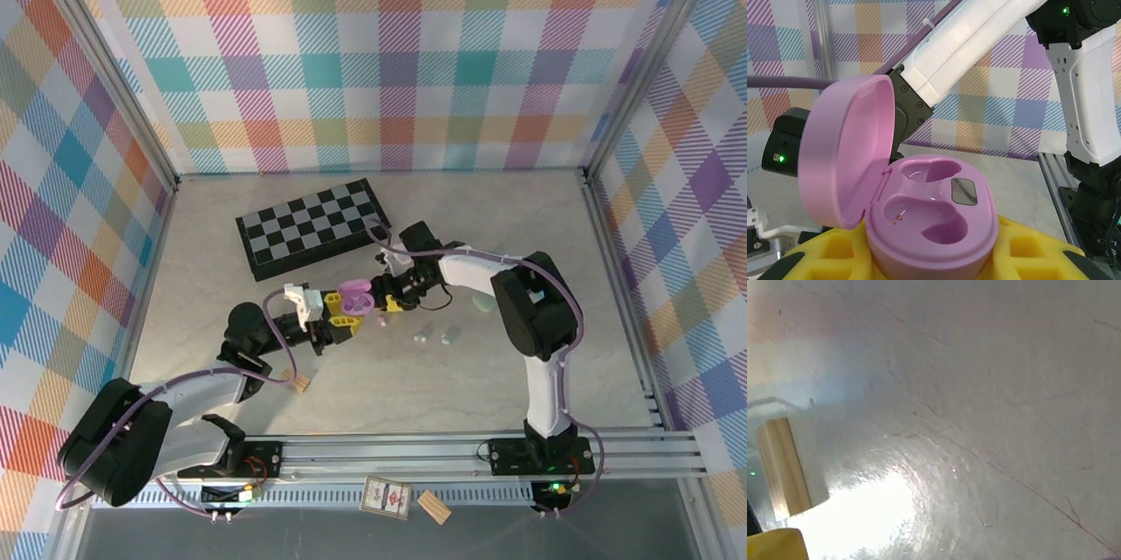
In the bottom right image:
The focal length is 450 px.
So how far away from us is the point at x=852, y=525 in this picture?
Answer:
Approximately 23.8 centimetres.
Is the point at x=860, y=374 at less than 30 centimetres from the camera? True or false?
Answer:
True
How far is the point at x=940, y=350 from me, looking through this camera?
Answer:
Roughly 15.2 centimetres.
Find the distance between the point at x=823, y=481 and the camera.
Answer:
Roughly 25.8 centimetres from the viewpoint.
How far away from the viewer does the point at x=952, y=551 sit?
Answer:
17.1 centimetres.
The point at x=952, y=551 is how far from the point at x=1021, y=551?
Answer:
3.8 centimetres or so.
